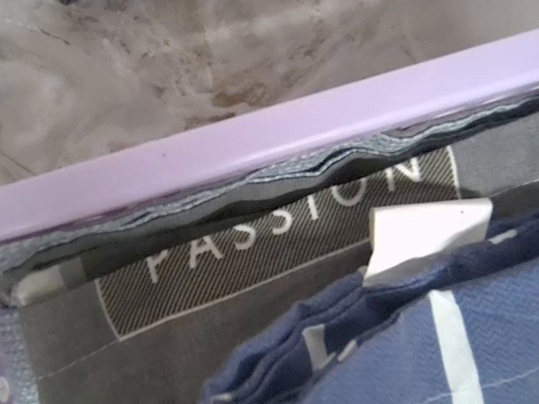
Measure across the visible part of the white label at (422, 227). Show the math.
Physical span: about 1.4 cm
Edges: (414, 204), (432, 255)
Apparent span = sqrt((432 - 414)^2 + (255 - 204)^2) = 54 px
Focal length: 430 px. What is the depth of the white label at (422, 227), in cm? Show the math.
Depth = focal length * physical span / apparent span = 430 * 1.4 / 54 = 11.1 cm
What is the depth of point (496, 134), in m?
0.124
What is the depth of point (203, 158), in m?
0.105
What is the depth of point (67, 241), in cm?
11.4
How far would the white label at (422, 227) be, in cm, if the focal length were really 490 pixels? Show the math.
Depth = focal length * physical span / apparent span = 490 * 1.4 / 54 = 12.7 cm
